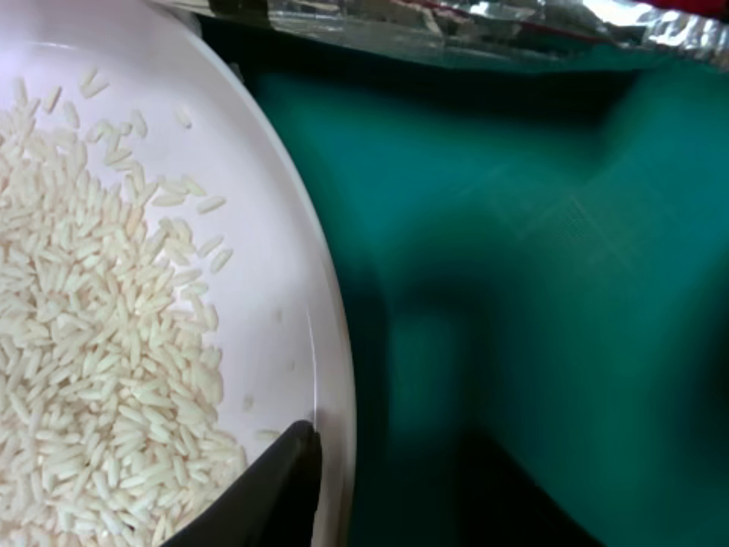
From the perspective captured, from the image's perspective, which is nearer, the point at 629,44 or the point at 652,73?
the point at 629,44

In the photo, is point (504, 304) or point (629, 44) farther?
point (504, 304)

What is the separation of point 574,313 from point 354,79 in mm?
67

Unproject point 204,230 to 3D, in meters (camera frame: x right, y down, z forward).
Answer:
(-0.035, -0.009, 0.110)

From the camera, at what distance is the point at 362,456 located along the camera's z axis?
101 millimetres

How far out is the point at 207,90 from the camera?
0.107 meters

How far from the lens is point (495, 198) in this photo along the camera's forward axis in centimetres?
9.9

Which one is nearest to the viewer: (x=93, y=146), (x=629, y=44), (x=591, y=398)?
(x=629, y=44)

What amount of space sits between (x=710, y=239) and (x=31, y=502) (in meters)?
0.143

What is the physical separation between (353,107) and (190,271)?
0.050 metres

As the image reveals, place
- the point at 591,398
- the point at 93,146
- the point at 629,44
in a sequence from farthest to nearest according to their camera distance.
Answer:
the point at 93,146 > the point at 591,398 > the point at 629,44

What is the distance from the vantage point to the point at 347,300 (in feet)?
0.342

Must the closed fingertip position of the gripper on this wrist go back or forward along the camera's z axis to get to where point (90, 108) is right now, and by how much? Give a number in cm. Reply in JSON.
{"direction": "forward", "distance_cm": 2.2}

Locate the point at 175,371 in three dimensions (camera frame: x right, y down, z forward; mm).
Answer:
(-40, 21, 106)

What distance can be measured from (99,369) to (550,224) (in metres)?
0.098

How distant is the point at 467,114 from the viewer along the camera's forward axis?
101mm

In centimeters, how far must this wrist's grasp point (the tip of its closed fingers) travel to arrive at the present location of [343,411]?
1.1

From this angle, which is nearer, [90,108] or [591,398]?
[591,398]

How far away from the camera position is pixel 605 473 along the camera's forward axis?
9.0cm

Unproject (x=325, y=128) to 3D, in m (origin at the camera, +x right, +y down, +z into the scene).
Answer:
(-0.008, -0.031, 0.108)

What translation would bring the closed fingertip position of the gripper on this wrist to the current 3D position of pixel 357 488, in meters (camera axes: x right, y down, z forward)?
(-0.005, 0.010, 0.005)

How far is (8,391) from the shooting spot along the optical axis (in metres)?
0.104

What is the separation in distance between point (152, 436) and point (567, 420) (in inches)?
3.29

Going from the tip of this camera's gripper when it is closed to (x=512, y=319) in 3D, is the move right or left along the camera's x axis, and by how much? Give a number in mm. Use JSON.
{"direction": "right", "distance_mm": 25}

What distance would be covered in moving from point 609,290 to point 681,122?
0.116 ft

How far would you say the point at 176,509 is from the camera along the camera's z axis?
0.103 meters

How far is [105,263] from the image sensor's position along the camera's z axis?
110mm
